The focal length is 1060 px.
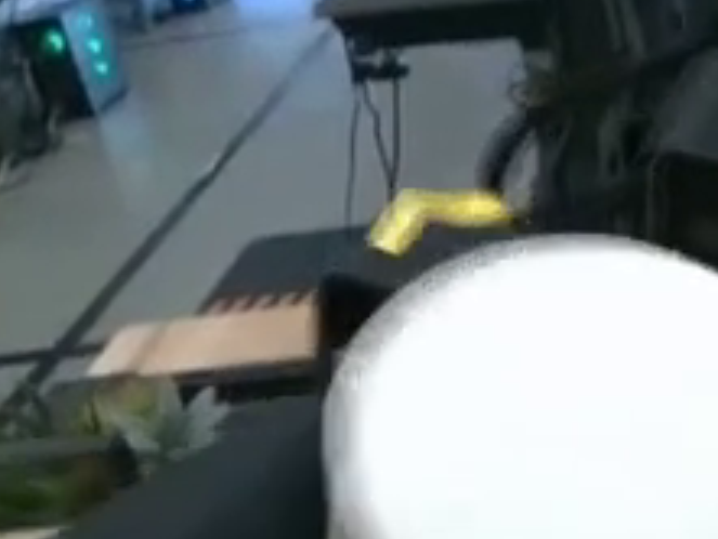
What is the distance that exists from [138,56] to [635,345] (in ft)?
18.161

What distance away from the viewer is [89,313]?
2874 millimetres

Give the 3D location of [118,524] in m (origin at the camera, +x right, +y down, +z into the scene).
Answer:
(-0.017, 0.019, 0.080)

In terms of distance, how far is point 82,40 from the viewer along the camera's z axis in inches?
180.25

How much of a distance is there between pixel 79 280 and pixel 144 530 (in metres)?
3.109

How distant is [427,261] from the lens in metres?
0.235

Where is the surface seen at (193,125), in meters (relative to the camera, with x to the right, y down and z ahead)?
(-0.618, -0.558, 4.213)

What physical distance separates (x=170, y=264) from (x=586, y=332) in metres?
2.984

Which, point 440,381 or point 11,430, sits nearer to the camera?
point 440,381

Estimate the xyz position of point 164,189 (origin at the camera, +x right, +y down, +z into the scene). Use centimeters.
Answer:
(-62.5, -26.4, 363.0)

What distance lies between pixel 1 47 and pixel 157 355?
395.8 cm

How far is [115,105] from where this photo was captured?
15.554 ft

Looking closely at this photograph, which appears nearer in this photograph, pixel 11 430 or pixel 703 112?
pixel 703 112

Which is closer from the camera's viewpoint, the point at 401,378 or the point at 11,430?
the point at 401,378

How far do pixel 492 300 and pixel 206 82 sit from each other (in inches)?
186.62

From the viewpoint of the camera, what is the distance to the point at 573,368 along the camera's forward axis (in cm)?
10.5

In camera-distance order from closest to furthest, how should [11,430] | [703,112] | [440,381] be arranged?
[440,381]
[703,112]
[11,430]

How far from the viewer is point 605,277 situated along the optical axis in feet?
0.366

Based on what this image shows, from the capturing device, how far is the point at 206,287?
2.862 meters

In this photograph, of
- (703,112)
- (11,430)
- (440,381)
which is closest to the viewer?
(440,381)

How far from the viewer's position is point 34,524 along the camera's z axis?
1.637 ft

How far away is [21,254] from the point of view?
133.39 inches
